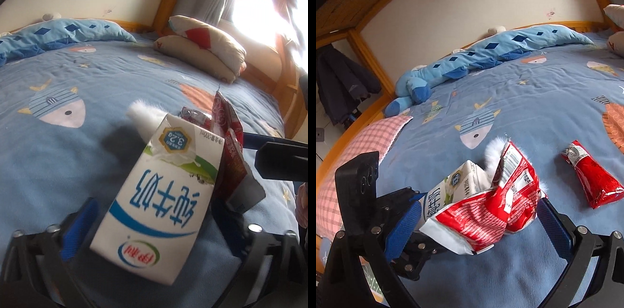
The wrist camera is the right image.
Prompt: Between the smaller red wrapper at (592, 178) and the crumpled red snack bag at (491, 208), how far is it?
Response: 11.5 centimetres

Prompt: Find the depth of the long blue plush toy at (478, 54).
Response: 72.5 centimetres

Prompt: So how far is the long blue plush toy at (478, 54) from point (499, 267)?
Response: 93.9 centimetres

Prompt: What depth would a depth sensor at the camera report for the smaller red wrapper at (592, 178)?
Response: 11.2 centimetres

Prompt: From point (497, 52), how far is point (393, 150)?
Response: 74.6 centimetres

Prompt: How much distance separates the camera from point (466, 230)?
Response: 11.1 centimetres

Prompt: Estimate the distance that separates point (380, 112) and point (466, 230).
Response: 109.9 centimetres

